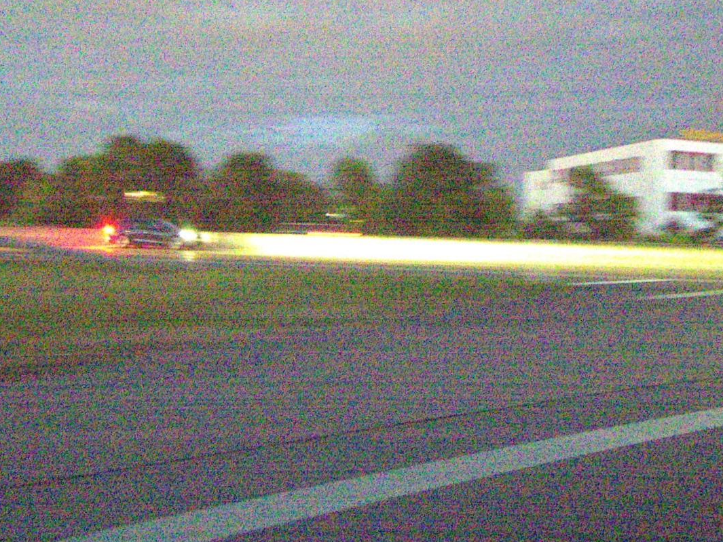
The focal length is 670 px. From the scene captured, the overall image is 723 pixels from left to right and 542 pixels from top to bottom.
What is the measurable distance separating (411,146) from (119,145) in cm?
3313

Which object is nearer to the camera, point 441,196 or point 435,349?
point 435,349

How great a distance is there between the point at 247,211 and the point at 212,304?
2065 inches

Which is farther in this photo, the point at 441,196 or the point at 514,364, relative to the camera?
the point at 441,196

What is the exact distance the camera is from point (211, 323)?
822 centimetres

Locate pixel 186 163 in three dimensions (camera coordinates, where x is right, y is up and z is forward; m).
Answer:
(-18.65, 11.07, 70.07)

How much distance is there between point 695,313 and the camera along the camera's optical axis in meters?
11.6

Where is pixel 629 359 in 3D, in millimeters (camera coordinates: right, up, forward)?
(2821, -896, 7199)

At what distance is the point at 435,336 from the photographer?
26.8 feet

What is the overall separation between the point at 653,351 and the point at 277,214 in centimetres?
5571

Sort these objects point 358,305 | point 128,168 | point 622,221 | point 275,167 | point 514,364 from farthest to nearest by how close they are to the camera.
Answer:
1. point 128,168
2. point 275,167
3. point 622,221
4. point 358,305
5. point 514,364

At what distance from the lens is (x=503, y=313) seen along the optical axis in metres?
10.8

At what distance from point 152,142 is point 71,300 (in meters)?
68.4

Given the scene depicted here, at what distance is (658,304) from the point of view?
12.9 meters

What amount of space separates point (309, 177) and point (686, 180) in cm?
4372

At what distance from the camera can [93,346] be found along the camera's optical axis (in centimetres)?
655

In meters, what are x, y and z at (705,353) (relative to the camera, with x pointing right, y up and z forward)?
(3.86, -0.89, 7.71)

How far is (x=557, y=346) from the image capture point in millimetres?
7874

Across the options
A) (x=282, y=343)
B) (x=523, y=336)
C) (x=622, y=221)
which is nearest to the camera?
(x=282, y=343)

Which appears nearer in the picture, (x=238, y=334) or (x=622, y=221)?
(x=238, y=334)

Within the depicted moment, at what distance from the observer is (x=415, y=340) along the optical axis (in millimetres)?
7887

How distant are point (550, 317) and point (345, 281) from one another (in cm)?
519

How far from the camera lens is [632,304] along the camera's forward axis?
501 inches
